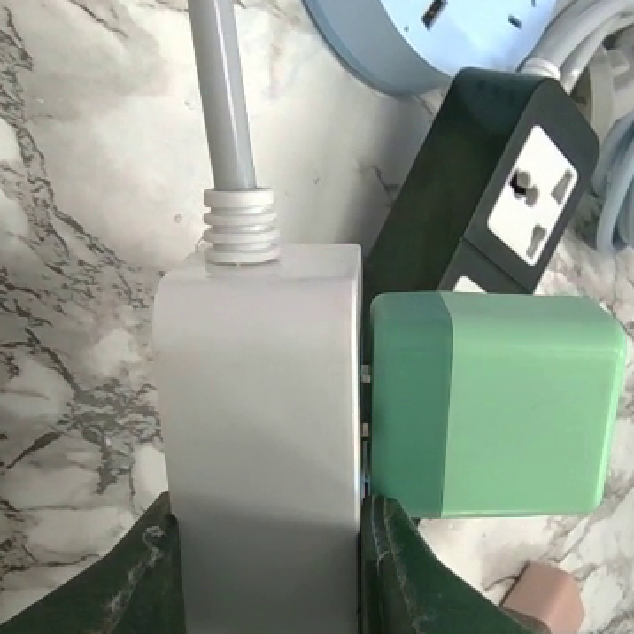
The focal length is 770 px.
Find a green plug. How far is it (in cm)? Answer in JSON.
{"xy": [498, 365], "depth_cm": 13.7}
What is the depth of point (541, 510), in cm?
14.9
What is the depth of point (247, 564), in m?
0.13
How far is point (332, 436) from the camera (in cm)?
11.9
